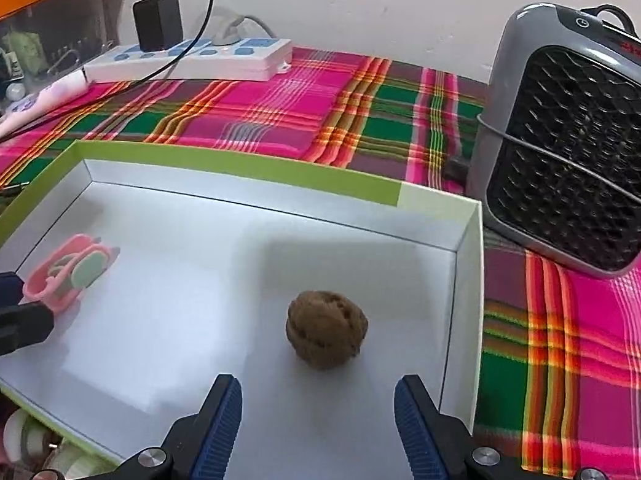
Prompt: nearer the camera? the brown walnut or the pink clip
Tell me briefly.
Response: That would be the brown walnut.

Prompt: Checking: how far is the grey fan heater at (x=594, y=148) from the pink clip at (x=72, y=270)? Tell me briefly.
Response: Close to 25.3 cm.

Prompt: More than 7 cm wide: is that true of the brown walnut? (yes/no)
Response: No

